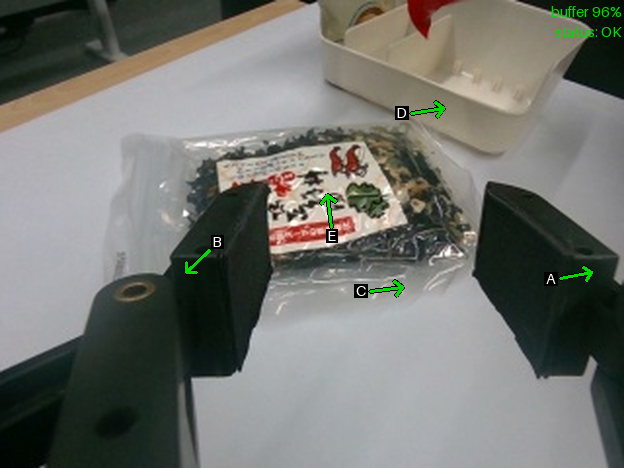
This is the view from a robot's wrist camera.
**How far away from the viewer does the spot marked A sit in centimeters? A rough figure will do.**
7 cm.

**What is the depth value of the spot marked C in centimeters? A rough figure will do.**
27 cm.

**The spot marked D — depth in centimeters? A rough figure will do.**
37 cm.

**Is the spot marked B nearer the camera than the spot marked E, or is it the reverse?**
The spot marked B.

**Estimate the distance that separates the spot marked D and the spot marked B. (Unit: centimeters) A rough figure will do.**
35 cm.

